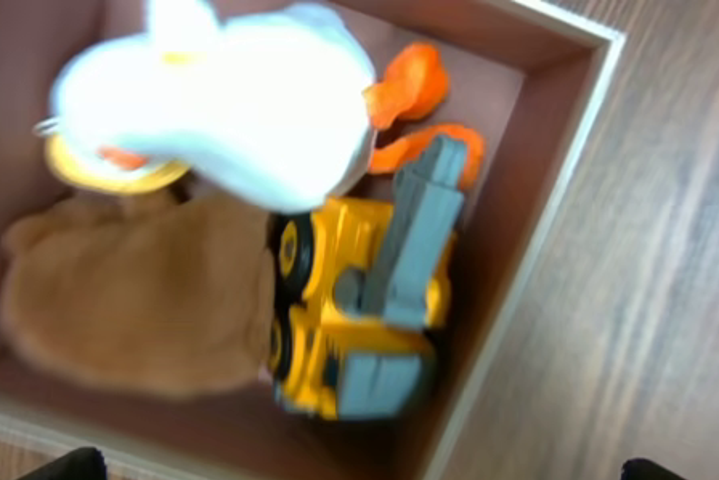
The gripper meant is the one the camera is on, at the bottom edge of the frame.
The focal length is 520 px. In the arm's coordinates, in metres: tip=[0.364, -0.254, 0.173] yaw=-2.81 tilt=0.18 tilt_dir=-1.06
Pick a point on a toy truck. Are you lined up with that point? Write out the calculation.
Toy truck: at (363, 251)
Where the gripper would land: (370, 314)
Error right in the image ≈ -0.003 m
Error up in the image ≈ 0.019 m
Image right, in the arm's axes = (cos(yaw), sin(yaw)) = (cos(-2.81), sin(-2.81)) = (-0.946, -0.326)
Image up, in the arm's axes = (-sin(yaw), cos(yaw)) = (0.326, -0.946)
Move = error right × image right + error up × image up = -0.003 × (-0.946, -0.326) + 0.019 × (0.326, -0.946) = (0.009, -0.017) m
Target = tip + move = (0.364, -0.254) + (0.009, -0.017) = (0.373, -0.271) m
Distance to move = √(0.009² + (-0.017)²) = 0.019 m
Lined up (within 0.02 m)? 0.019 < 0.02, so yes
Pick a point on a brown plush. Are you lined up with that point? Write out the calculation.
Brown plush: at (138, 291)
Where the gripper would land: (370, 314)
Error right in the image ≈ -0.082 m
Error up in the image ≈ 0.007 m
Image right, in the arm's axes = (cos(yaw), sin(yaw)) = (cos(-2.81), sin(-2.81)) = (-0.946, -0.326)
Image up, in the arm's axes = (-sin(yaw), cos(yaw)) = (0.326, -0.946)
Move = error right × image right + error up × image up = -0.082 × (-0.946, -0.326) + 0.007 × (0.326, -0.946) = (0.080, 0.020) m
Target = tip + move = (0.364, -0.254) + (0.080, 0.020) = (0.444, -0.234) m
Distance to move = √(0.080² + 0.020²) = 0.082 m
Lined up (within 0.02 m)? 0.082 ≥ 0.02, so no
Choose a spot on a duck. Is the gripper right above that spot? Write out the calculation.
Duck: at (244, 98)
Where the gripper would land: (370, 314)
Error right in the image ≈ -0.043 m
Error up in the image ≈ 0.073 m
Image right, in the arm's axes = (cos(yaw), sin(yaw)) = (cos(-2.81), sin(-2.81)) = (-0.946, -0.326)
Image up, in the arm's axes = (-sin(yaw), cos(yaw)) = (0.326, -0.946)
Move = error right × image right + error up × image up = -0.043 × (-0.946, -0.326) + 0.073 × (0.326, -0.946) = (0.064, -0.055) m
Target = tip + move = (0.364, -0.254) + (0.064, -0.055) = (0.428, -0.309) m
Distance to move = √(0.064² + (-0.055)²) = 0.084 m
Lined up (within 0.02 m)? 0.084 ≥ 0.02, so no
